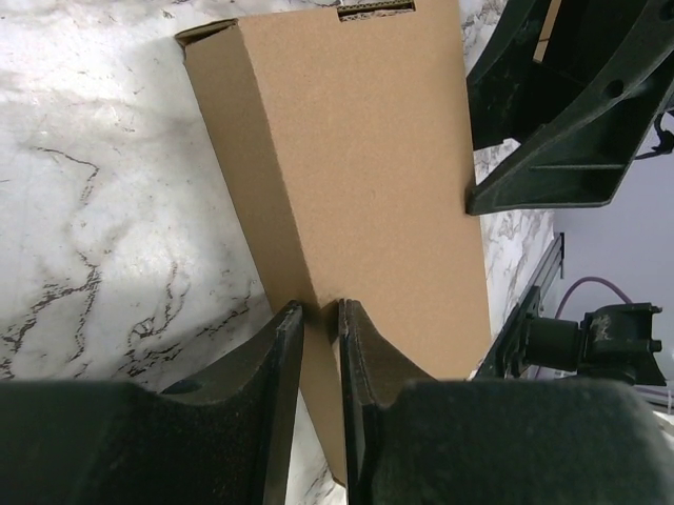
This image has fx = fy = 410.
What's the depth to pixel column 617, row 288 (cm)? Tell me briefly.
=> In camera coordinates, pixel column 617, row 288 has a depth of 72.6 cm.
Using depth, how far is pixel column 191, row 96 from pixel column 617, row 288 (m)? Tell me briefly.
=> The distance separating pixel column 191, row 96 and pixel column 617, row 288 is roughly 0.811 m.
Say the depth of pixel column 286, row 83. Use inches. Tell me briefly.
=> Pixel column 286, row 83 appears at a camera distance of 4.7 in.
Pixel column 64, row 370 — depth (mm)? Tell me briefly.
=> The depth of pixel column 64, row 370 is 105 mm.
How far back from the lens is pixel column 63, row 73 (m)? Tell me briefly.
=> From where the picture was taken, pixel column 63, row 73 is about 0.100 m away.
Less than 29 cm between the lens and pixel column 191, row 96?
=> yes
